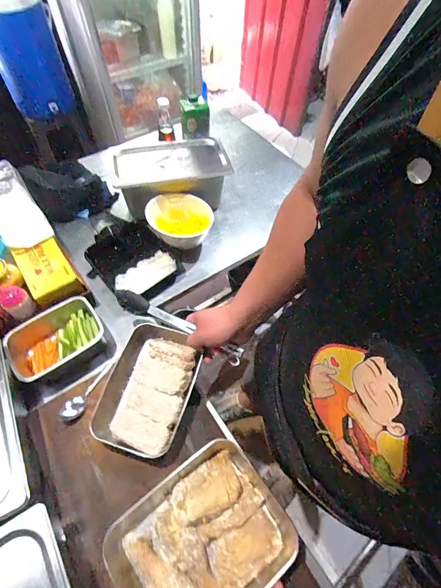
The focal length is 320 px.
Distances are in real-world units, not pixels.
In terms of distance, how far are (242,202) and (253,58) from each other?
6.772 ft

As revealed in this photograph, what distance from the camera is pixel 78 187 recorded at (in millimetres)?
893

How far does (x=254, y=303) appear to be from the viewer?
0.540 meters

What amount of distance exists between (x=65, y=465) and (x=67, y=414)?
0.084m

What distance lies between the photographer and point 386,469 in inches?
9.27

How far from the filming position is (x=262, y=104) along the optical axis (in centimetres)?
247.5

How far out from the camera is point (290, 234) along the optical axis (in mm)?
522

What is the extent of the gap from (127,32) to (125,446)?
1753mm

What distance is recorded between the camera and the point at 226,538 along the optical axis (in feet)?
1.627

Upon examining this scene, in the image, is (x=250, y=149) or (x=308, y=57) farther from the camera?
(x=308, y=57)

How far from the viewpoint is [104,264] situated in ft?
2.544

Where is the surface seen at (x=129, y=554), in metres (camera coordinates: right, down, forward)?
(-0.144, 0.412, 0.500)

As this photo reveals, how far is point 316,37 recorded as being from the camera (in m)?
1.945

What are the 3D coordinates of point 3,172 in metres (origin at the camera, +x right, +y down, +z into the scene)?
(-0.499, -0.280, 0.728)

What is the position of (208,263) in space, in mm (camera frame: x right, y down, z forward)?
(-33, -83, 853)

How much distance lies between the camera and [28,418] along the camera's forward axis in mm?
606

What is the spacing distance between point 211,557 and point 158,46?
2.054 m

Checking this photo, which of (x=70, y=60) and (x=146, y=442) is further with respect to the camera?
(x=70, y=60)

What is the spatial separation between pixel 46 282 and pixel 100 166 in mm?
482

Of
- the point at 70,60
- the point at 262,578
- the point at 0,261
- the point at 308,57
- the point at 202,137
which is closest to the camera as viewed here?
the point at 262,578

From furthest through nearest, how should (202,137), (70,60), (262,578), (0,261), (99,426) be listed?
1. (70,60)
2. (202,137)
3. (0,261)
4. (99,426)
5. (262,578)

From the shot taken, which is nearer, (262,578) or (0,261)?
(262,578)

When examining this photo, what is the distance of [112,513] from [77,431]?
15.2 cm
